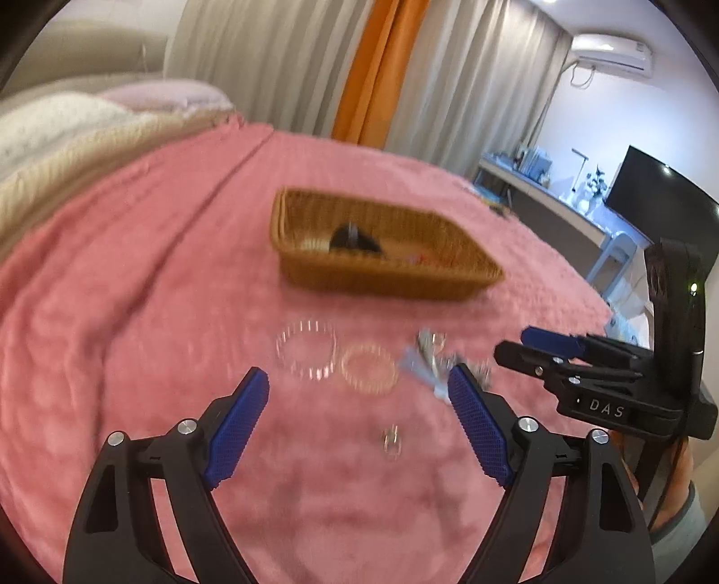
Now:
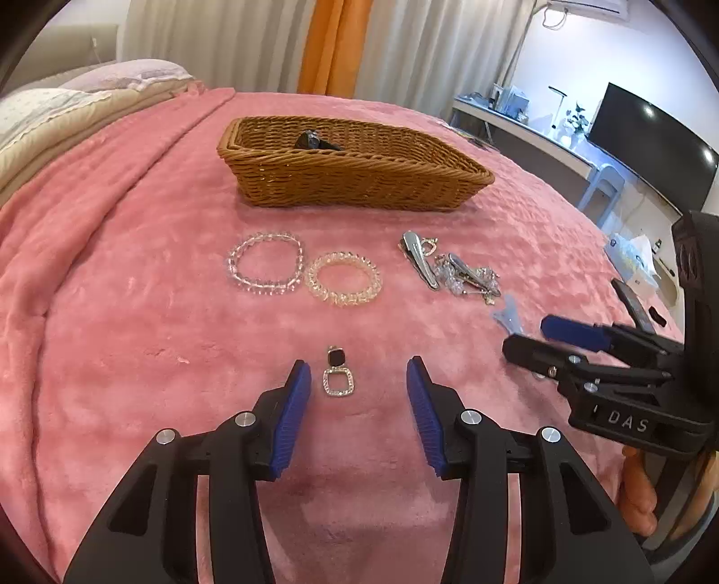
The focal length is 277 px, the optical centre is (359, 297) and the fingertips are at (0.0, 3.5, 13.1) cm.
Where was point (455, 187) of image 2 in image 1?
[468, 287]
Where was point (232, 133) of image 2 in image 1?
[279, 215]
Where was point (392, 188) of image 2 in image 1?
[414, 286]
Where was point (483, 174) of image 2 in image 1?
[495, 274]
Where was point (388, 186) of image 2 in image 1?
[411, 284]
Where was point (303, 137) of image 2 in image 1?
[343, 231]
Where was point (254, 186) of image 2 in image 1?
[298, 274]
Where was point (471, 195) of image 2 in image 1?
[482, 291]
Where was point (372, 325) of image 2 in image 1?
[386, 410]
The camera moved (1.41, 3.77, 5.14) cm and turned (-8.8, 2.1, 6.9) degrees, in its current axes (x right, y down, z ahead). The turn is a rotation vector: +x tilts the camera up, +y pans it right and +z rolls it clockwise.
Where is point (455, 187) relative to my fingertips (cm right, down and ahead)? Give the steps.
Match in image 1: (468, 287)
Lens distortion: too large to triangulate
Depth ≈ 25.8 cm
Right of the camera ≈ 10.0 cm
Down from the camera ≈ -11.5 cm
From the fingertips = (right, down, depth) - fingertips = (10.0, -11.5, 25.8) - (0.0, 3.5, 13.1) = (10.0, -15.0, 12.7) cm
Between the fingers? no
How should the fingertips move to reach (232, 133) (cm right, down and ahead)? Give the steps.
Match in image 1: (279, 215)
Lens distortion: too large to triangulate
Depth ≈ 21.2 cm
Right of the camera ≈ -12.3 cm
Down from the camera ≈ -15.9 cm
From the fingertips = (right, down, depth) - fingertips = (-12.3, -15.9, 21.2) - (0.0, 3.5, 13.1) = (-12.3, -19.4, 8.1) cm
Between the fingers? no
